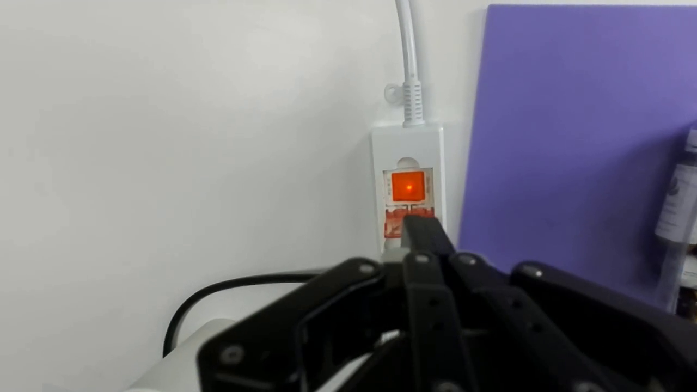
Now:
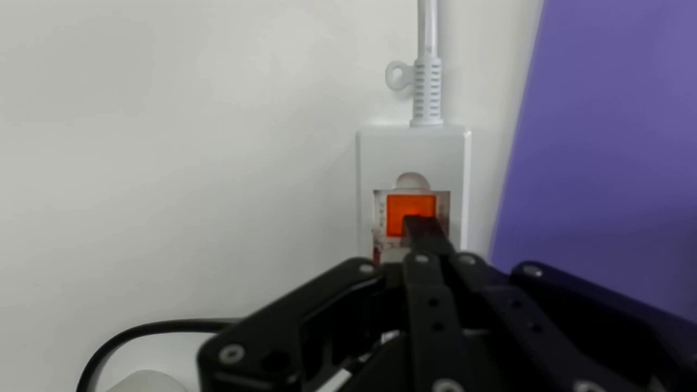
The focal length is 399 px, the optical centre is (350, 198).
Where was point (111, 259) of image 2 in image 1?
[188, 238]
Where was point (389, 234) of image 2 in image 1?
[394, 199]
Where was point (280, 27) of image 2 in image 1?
[307, 62]
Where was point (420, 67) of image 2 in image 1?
[407, 87]
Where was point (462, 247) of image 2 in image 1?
[442, 203]
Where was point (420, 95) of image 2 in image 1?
[408, 105]
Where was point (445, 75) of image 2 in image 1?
[424, 91]
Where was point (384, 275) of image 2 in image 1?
on the gripper
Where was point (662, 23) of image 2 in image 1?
[561, 49]
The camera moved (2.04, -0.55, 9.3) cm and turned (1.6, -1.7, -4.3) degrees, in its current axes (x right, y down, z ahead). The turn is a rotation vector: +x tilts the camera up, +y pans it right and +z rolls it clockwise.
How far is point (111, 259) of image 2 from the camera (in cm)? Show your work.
In image 1: (188, 238)
Lens distortion: small
With the camera's turn undone = (188, 238) rotated by (-1.6, 1.7, 4.3) degrees = (198, 237)
Parallax in x = 198 - 111 = 87 px
Pixels from centre = 198 - 350 = -152 px
Depth = (focal length * move right - pixels from centre * move ahead) / parallax = (399 * 2.04 - (-152) * 9.3) / 87 = (813.96 - (-1413.6)) / 87 = 2227.56 / 87 = 25.6 cm
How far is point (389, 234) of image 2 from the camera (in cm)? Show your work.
In image 1: (394, 199)
Lens distortion: small
With the camera's turn undone = (394, 199) rotated by (-1.6, 1.7, 4.3) degrees = (405, 214)
Parallax in y = 214 - 234 = -20 px
Pixels from centre = 214 - 198 = 16 px
Depth = (focal length * move down - pixels from centre * move ahead) / parallax = (399 * (-0.55) - 16 * 9.3) / (-20) = (-219.45 - 148.8) / (-20) = -368.25 / (-20) = 18.4 cm
